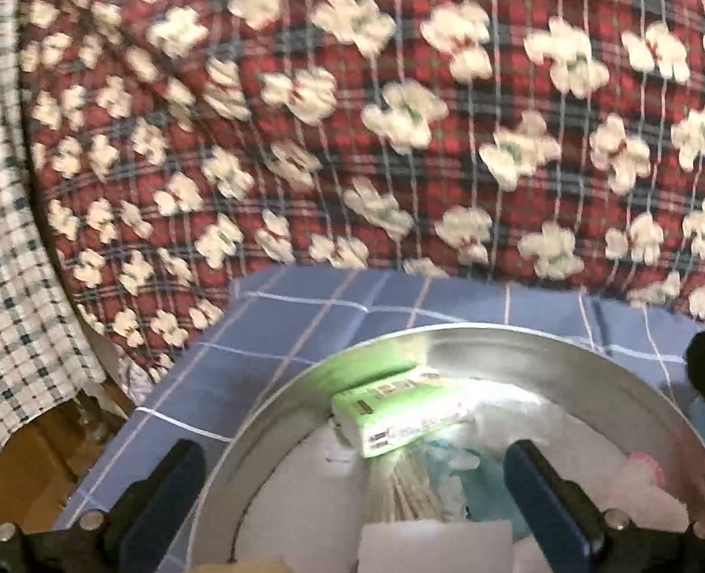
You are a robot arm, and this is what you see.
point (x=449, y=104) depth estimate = 29.0 cm
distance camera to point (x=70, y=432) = 72.8 cm
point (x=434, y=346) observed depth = 22.5 cm
